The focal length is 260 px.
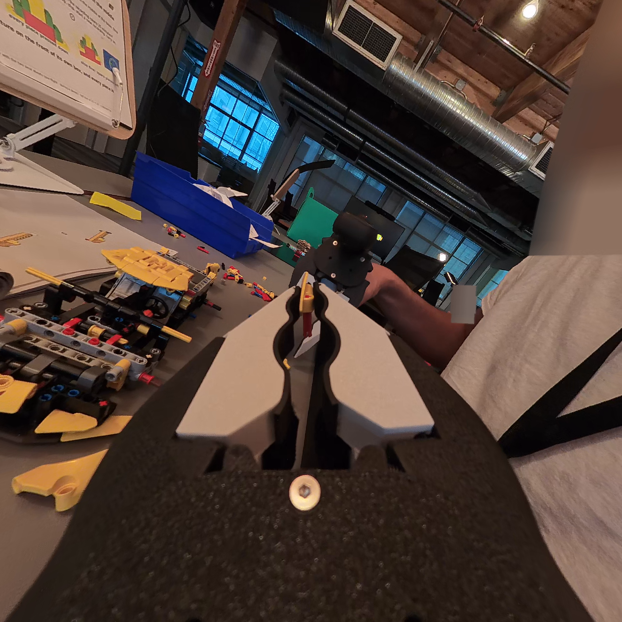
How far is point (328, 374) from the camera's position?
0.264ft

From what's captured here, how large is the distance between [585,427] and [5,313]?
394mm

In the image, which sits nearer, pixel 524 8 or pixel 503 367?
pixel 503 367

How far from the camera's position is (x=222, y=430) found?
0.211ft

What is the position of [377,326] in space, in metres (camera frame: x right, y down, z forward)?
(0.026, 0.006, 0.101)

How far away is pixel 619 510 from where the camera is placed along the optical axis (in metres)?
0.157

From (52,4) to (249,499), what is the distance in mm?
603

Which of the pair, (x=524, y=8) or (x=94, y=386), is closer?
(x=94, y=386)

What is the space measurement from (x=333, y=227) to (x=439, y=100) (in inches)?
152.62

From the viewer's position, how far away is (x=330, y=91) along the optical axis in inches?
191.24

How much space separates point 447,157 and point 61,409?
602.2 centimetres

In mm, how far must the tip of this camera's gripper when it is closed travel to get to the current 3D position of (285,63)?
6566

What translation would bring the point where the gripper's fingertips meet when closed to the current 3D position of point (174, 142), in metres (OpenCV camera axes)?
(-0.702, -0.850, 1.185)

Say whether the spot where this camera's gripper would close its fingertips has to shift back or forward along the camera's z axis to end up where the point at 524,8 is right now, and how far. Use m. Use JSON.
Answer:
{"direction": "forward", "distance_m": 2.110}

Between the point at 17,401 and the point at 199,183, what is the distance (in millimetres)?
765

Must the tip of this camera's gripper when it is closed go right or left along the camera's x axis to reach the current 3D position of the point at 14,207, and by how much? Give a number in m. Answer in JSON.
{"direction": "left", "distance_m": 0.359}

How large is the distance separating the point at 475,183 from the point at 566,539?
19.883 feet

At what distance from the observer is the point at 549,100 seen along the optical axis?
118.61 inches

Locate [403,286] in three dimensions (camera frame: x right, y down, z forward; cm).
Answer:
(14.4, -3.8, 40.6)

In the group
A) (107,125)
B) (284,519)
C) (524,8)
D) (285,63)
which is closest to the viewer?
(284,519)

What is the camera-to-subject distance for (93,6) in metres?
0.381

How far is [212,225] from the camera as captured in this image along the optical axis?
0.582 meters

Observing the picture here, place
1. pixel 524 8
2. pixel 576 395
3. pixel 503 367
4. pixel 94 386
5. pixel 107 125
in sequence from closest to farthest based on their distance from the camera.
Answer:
1. pixel 94 386
2. pixel 576 395
3. pixel 503 367
4. pixel 107 125
5. pixel 524 8

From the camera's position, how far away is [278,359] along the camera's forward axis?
0.282ft

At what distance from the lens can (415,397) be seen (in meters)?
0.073

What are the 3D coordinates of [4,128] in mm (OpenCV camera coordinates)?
(-2892, -1719, 2461)

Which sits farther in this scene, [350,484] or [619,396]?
[619,396]
